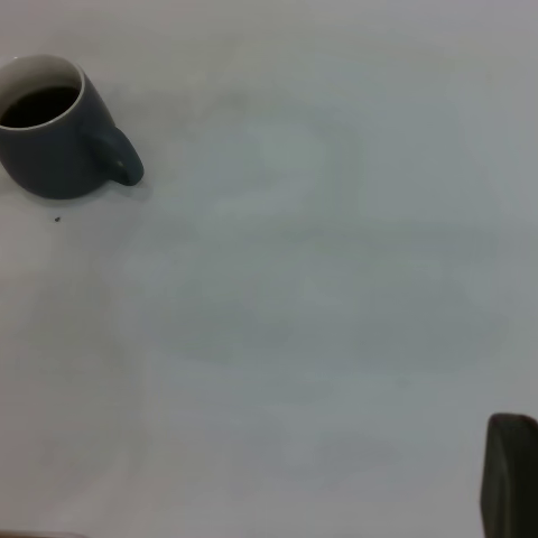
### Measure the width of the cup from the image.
0.098 m

